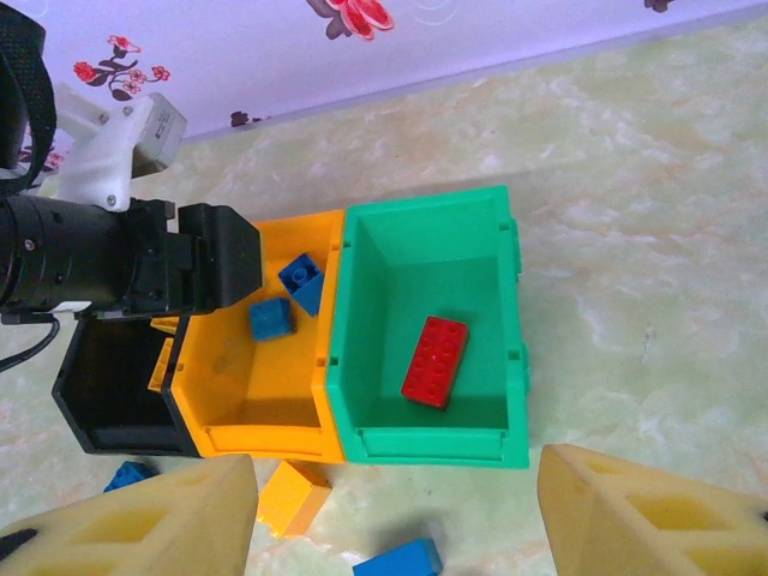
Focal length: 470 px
### Check whether the red brick at (436, 360) measures more than 2 centimetres from side to side.
A) Yes
B) No
A

### Give the depth of the green bin at (431, 445) relative to the camera.
A) 30 centimetres
B) 8 centimetres
C) 15 centimetres
A

### What would the red brick at (436, 360) measure tip to tip?
A) 3 centimetres
B) 6 centimetres
C) 1 centimetre
D) 14 centimetres
B

### For this image, determine the depth of the red brick at (436, 360).
A) 34 centimetres
B) 64 centimetres
A

